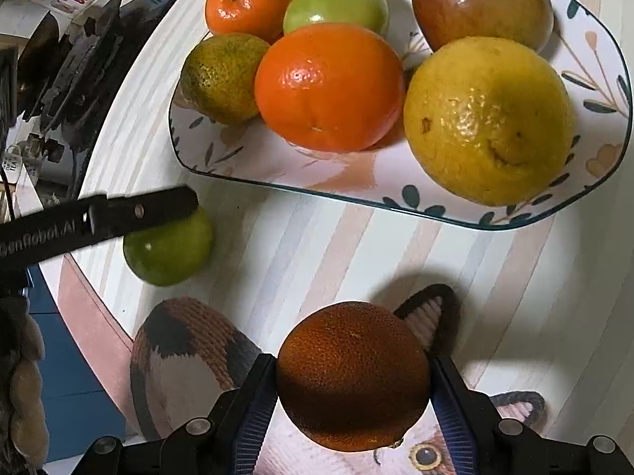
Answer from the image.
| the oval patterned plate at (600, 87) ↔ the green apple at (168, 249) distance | 23.3 cm |
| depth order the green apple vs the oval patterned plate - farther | the green apple |
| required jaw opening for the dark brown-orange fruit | 4.8 cm |
